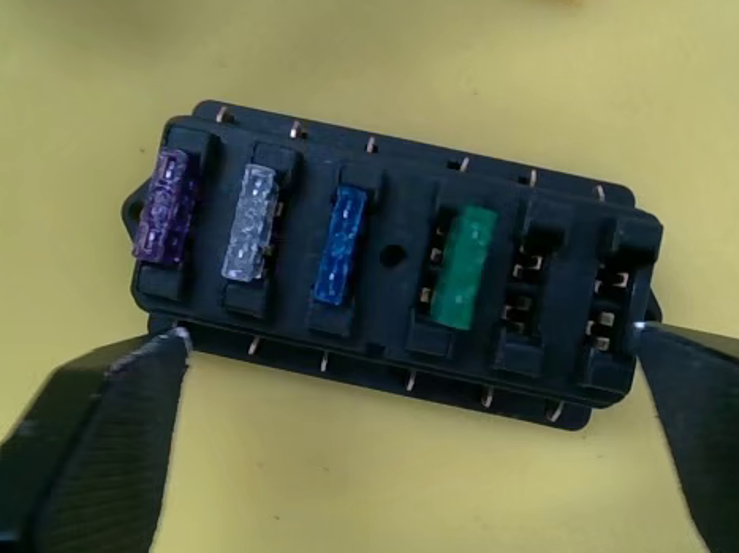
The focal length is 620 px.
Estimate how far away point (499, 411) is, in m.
0.128
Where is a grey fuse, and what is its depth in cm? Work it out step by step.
Pixel: (255, 221)
Opposite edges: (240, 282), (266, 167)
Apparent size = √((266 − 240)² + (282 − 167)²) = 118 px
Real size ≈ 2.1 cm
Depth = focal length × real size / apparent size = 620 × 2.1 / 118 = 11.0 cm
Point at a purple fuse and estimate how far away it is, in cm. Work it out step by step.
Pixel: (168, 209)
Opposite edges: (154, 262), (183, 152)
Apparent size = √((183 − 154)² + (262 − 152)²) = 114 px
Real size ≈ 2.1 cm
Depth = focal length × real size / apparent size = 620 × 2.1 / 114 = 11.4 cm
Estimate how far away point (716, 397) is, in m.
0.080
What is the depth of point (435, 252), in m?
0.117
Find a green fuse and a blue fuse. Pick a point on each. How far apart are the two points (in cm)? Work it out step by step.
Green fuse: at (466, 264), depth ≈ 11.1 cm
Blue fuse: at (339, 245), depth ≈ 11.2 cm
Gap in the image plane ≈ 2.3 cm
Depth gap = 11.2 − 11.1 = 0.1 cm
Distance = √(gap in the image plane² + depth gap²) = √(2.3² + 0.1²) = 2.3 cm
